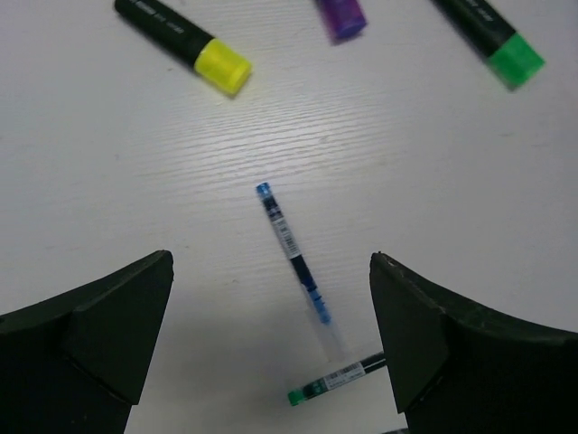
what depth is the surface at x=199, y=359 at 257 mm.
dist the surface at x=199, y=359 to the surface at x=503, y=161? 277 mm.
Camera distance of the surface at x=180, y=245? 257 mm.
